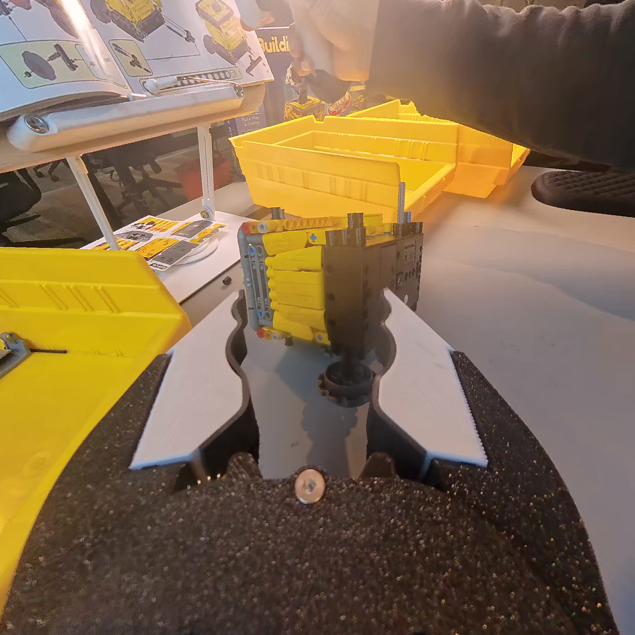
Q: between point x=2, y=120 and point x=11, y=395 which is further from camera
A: point x=11, y=395
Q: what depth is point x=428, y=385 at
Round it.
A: 8 centimetres
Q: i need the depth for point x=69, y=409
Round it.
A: 21 centimetres
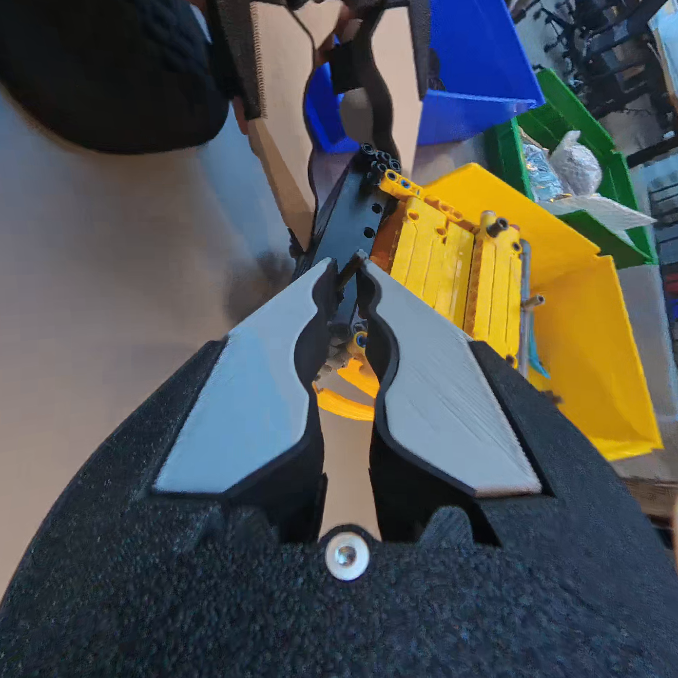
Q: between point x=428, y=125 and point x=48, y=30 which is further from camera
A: point x=428, y=125
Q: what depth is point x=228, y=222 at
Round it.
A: 26 centimetres
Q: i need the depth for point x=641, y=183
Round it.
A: 459 centimetres
